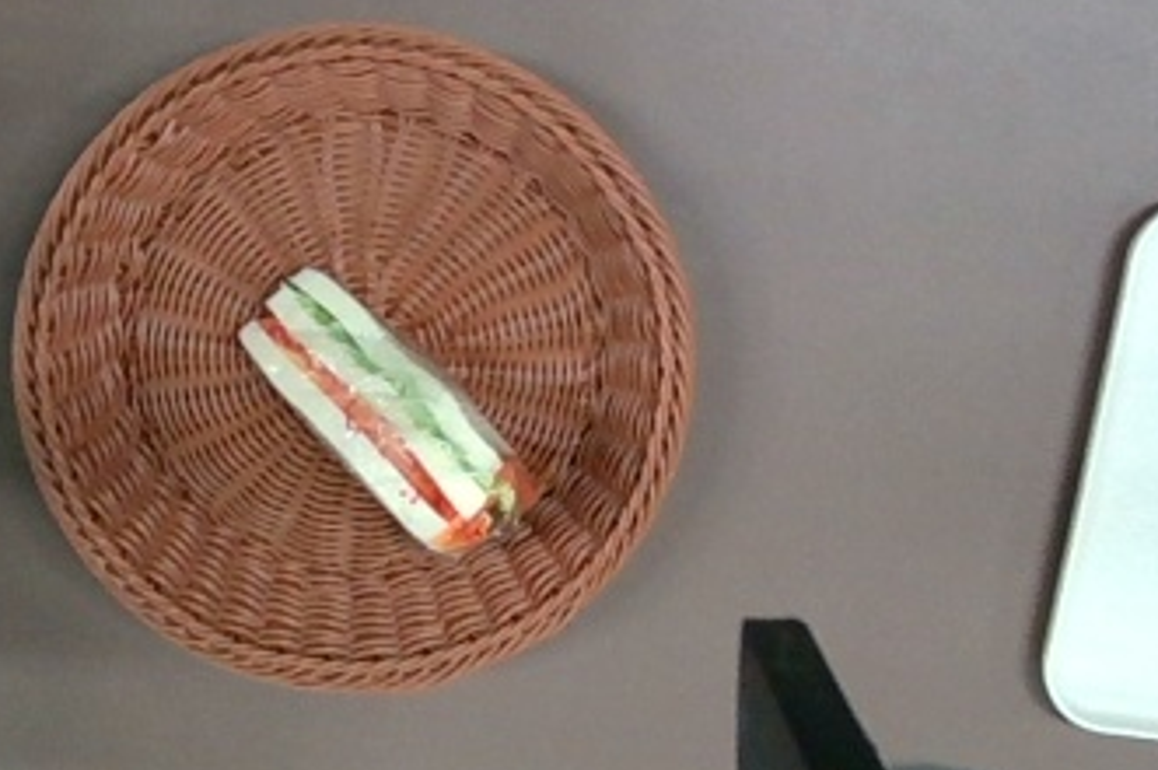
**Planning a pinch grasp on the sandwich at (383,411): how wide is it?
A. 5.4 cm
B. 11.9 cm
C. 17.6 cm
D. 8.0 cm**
A

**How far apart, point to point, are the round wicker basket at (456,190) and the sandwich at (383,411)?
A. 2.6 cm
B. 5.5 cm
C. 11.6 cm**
C

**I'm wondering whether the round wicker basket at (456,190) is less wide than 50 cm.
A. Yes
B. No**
A

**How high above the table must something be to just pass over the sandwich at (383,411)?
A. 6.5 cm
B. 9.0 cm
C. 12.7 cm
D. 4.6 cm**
C

